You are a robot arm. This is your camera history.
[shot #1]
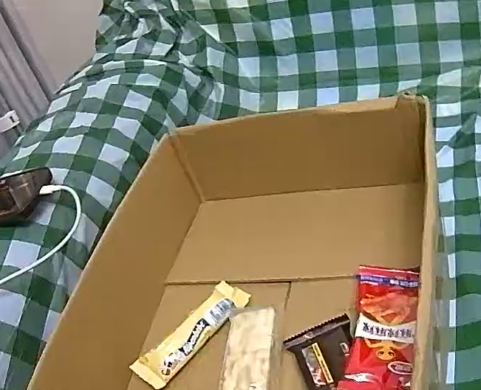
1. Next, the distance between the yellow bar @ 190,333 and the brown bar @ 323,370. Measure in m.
Roughly 0.130m
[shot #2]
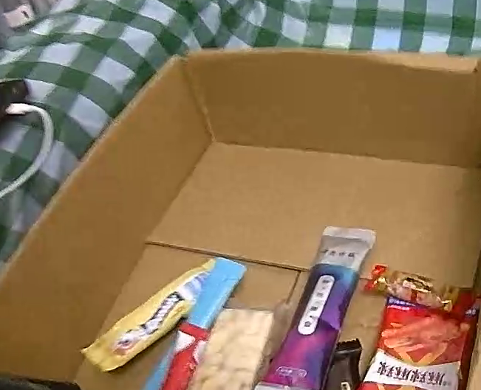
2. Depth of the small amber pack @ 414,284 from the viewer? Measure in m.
Roughly 0.342m
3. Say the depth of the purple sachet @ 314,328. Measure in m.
Roughly 0.326m
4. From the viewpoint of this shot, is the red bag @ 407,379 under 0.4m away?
Yep
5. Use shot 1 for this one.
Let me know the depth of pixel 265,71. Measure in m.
Roughly 0.842m
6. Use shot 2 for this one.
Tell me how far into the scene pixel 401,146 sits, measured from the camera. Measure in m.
Roughly 0.448m
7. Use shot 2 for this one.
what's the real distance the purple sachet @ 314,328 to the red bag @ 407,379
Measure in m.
Roughly 0.065m
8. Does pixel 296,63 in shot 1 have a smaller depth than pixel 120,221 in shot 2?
Nope
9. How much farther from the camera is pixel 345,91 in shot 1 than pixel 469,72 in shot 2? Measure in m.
0.427m
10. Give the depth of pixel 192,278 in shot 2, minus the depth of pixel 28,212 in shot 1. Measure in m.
-0.131m
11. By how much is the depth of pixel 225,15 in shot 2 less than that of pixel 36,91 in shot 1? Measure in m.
0.534m
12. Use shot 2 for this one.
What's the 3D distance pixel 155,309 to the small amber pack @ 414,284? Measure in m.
Roughly 0.174m
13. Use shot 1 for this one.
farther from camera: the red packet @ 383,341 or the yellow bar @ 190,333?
The yellow bar
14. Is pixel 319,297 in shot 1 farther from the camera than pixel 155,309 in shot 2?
Yep
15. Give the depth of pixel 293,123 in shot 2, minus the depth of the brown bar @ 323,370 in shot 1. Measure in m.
0.087m
